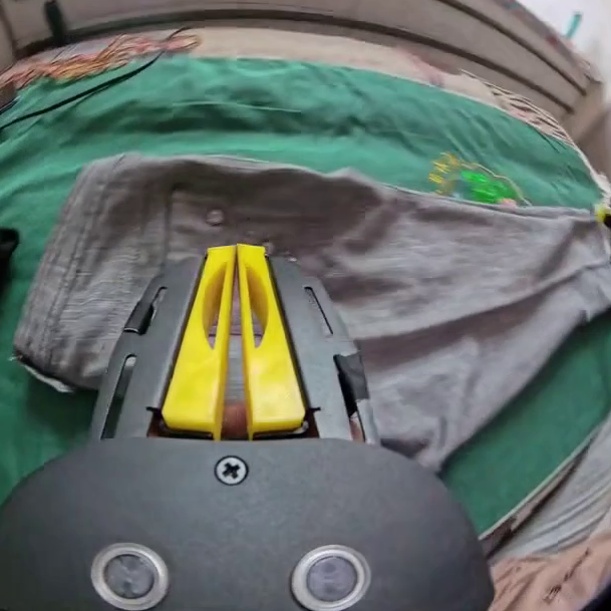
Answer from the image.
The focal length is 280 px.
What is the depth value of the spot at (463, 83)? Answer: 75.6 centimetres.
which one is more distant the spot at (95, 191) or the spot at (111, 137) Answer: The spot at (111, 137).
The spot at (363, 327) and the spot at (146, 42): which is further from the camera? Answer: The spot at (146, 42).
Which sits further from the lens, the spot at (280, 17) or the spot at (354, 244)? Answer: The spot at (280, 17).
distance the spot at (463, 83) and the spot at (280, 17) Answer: 90.7 centimetres.
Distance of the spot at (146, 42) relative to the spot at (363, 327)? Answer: 86.8 centimetres.
